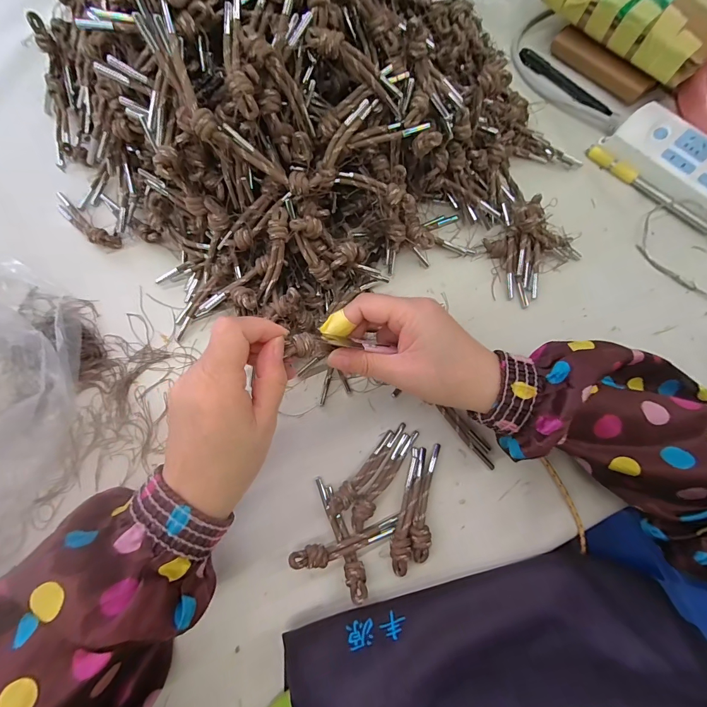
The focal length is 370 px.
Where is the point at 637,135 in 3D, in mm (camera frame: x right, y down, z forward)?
(299, -229, 384)

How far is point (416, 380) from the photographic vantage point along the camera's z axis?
242 millimetres

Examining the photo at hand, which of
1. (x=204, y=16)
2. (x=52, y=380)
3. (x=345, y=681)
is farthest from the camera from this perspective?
(x=52, y=380)

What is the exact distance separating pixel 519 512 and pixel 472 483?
0.134 ft

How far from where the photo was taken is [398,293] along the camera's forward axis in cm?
35.5

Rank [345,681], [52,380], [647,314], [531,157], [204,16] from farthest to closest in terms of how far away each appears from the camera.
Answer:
[531,157] > [647,314] > [52,380] > [204,16] > [345,681]

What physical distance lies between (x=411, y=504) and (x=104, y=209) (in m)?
0.406

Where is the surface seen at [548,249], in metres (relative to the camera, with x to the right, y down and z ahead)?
(0.191, -0.103, 0.358)

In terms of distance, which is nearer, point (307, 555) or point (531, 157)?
point (307, 555)

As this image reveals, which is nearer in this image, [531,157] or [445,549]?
[445,549]

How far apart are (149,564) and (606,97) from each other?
2.119ft

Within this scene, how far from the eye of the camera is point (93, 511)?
215 mm

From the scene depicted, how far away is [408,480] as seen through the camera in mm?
291

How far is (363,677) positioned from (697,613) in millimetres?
320

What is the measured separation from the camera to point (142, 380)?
31.9 centimetres

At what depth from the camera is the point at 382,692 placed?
0.208 m

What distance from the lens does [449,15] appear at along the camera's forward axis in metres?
0.330

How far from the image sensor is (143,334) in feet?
1.088

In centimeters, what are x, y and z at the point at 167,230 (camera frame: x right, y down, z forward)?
(-17.0, -11.3, 33.5)

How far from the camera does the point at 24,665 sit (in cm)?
19.0

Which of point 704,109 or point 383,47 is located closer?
point 383,47

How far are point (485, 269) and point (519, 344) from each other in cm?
8.2

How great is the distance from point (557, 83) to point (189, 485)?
0.569 meters
